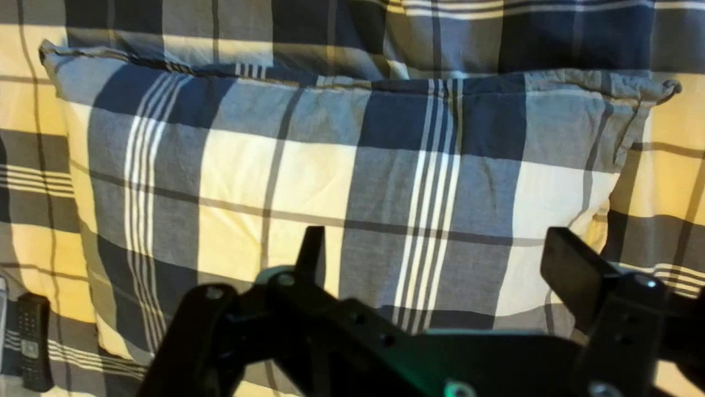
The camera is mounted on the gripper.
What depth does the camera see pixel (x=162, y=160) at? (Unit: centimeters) 43 centimeters.
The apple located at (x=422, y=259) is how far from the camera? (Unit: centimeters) No apple in view, so I can't say.
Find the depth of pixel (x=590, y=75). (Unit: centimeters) It's about 39 centimeters away.
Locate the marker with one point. I can't see the marker here.
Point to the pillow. (x=281, y=176)
